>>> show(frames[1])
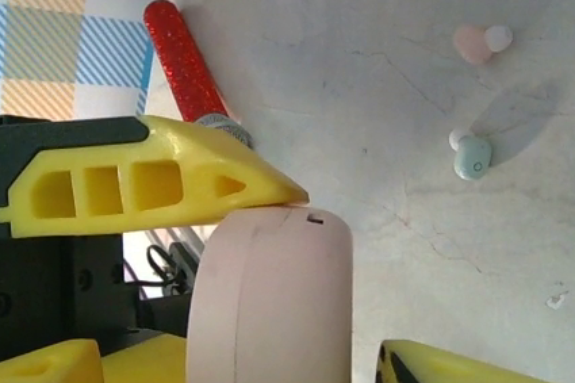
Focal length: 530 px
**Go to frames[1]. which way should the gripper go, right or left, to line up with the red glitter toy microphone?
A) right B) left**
B)

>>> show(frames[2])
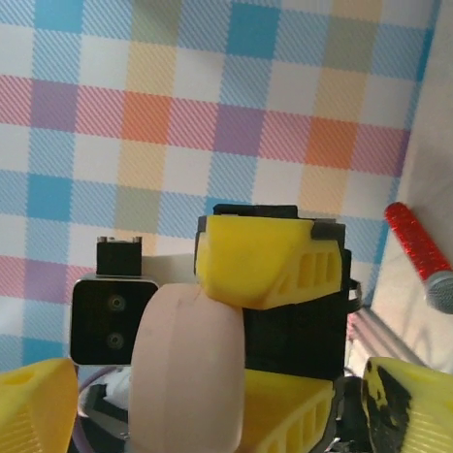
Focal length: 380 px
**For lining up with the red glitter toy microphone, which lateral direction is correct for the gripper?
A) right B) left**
A)

